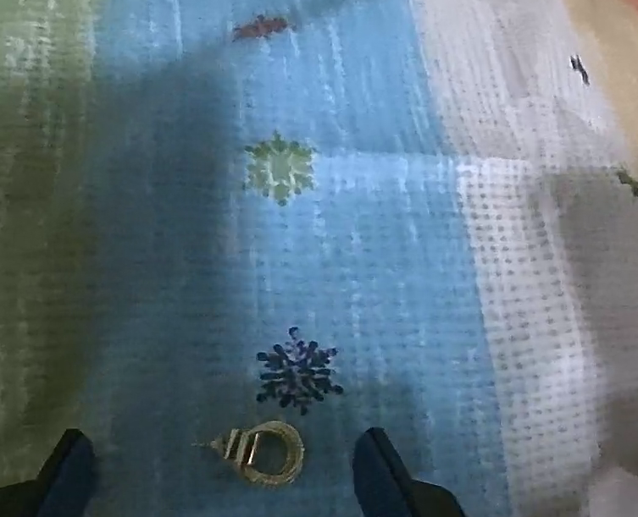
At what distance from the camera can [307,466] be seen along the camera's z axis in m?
0.127

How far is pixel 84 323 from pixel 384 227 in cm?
8.9

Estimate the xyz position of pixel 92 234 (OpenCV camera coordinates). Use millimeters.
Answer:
(-61, -7, 132)

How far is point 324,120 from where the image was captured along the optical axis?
0.530 ft

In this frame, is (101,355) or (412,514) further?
(101,355)

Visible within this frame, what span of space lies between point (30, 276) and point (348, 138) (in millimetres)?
103

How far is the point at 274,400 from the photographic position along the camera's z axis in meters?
0.131

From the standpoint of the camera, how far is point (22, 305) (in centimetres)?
12.0

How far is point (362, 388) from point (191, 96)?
0.332 ft

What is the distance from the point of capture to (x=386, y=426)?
135 mm

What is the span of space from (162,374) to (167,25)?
0.390 feet

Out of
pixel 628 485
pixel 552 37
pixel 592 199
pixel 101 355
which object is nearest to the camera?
pixel 101 355

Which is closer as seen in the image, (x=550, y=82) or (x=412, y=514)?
(x=412, y=514)

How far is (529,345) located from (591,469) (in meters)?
0.048

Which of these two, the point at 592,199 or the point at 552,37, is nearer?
the point at 592,199

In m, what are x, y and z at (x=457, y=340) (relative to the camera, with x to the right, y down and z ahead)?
(0.041, 0.023, 0.148)

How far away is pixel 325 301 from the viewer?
143 mm

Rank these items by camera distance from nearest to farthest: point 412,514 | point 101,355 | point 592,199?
point 412,514 → point 101,355 → point 592,199

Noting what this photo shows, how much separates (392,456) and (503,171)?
11.1cm

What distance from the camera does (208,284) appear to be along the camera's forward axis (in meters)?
0.136

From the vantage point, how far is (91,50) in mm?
153

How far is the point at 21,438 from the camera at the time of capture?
0.108 meters

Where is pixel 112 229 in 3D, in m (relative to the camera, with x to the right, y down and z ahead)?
(-0.056, -0.009, 0.134)
